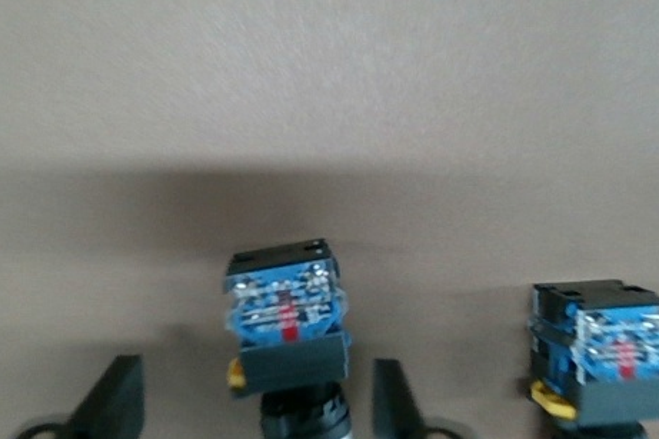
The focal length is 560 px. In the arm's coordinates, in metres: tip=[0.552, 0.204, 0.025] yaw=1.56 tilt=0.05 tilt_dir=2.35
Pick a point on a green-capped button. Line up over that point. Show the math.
Green-capped button: pixel (295, 388)
Where the gripper would land: (261, 377)
Gap right in the picture ~ 0.010 m
Gap up in the picture ~ -0.006 m
Picture right, in the arm's axes = (cos(yaw), sin(yaw)) = (cos(1.56), sin(1.56)) = (0.011, 1.000)
Picture up, in the arm's axes = (-sin(yaw), cos(yaw)) = (-1.000, 0.011)
Move = gap right * picture right + gap up * picture up = 0.010 * (0.011, 1.000) + (-0.006) * (-1.000, 0.011) = (0.006, 0.010) m
Goal = tip + move = (0.552, 0.204) + (0.006, 0.010) = (0.558, 0.214) m
Length of the move = sqrt(0.006**2 + 0.010**2) = 0.012 m
Lined up before the move (within 0.02 m)? 0.012 < 0.02, so yes
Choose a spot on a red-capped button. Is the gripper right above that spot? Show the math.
Red-capped button: pixel (603, 366)
Where the gripper would land: (261, 377)
Gap right in the picture ~ 0.107 m
Gap up in the picture ~ 0.000 m
Picture right, in the arm's axes = (cos(yaw), sin(yaw)) = (cos(1.56), sin(1.56)) = (0.011, 1.000)
Picture up, in the arm's axes = (-sin(yaw), cos(yaw)) = (-1.000, 0.011)
Move = gap right * picture right + gap up * picture up = 0.107 * (0.011, 1.000) + 0.000 * (-1.000, 0.011) = (0.001, 0.107) m
Goal = tip + move = (0.552, 0.204) + (0.001, 0.107) = (0.553, 0.311) m
Length of the move = sqrt(0.001**2 + 0.107**2) = 0.107 m
Lined up (within 0.02 m)? 0.107 >= 0.02, so no
